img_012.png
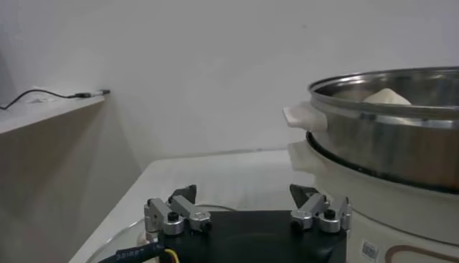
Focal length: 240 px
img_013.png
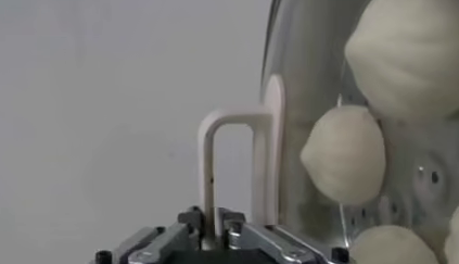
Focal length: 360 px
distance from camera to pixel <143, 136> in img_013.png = 21.8 inches
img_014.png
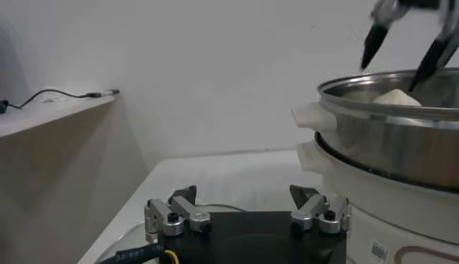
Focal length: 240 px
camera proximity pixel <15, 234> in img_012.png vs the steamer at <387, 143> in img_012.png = The steamer at <387, 143> in img_012.png
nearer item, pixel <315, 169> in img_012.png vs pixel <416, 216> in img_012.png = Pixel <416, 216> in img_012.png
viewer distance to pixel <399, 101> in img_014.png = 14.0 inches
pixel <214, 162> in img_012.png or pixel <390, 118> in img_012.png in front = Pixel <390, 118> in img_012.png
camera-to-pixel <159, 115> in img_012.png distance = 27.6 inches
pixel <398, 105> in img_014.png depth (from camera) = 8.5 inches
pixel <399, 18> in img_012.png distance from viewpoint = 22.8 inches
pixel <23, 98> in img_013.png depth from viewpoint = 20.4 inches
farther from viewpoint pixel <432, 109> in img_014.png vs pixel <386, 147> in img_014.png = Pixel <386, 147> in img_014.png
